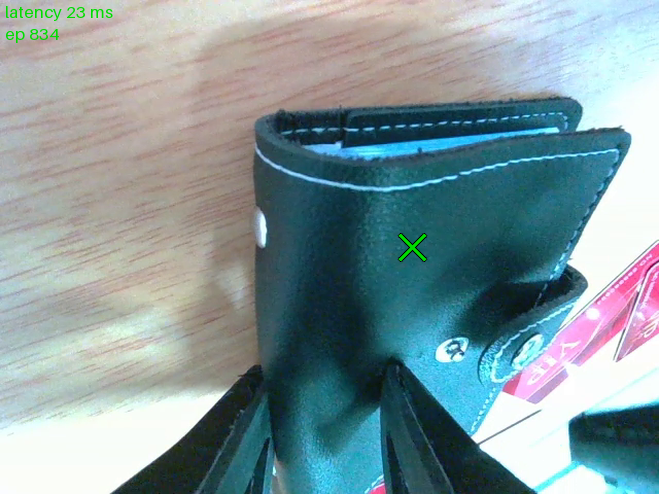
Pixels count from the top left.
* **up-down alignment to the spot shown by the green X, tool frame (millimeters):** up by 44
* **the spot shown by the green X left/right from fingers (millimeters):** right by 13
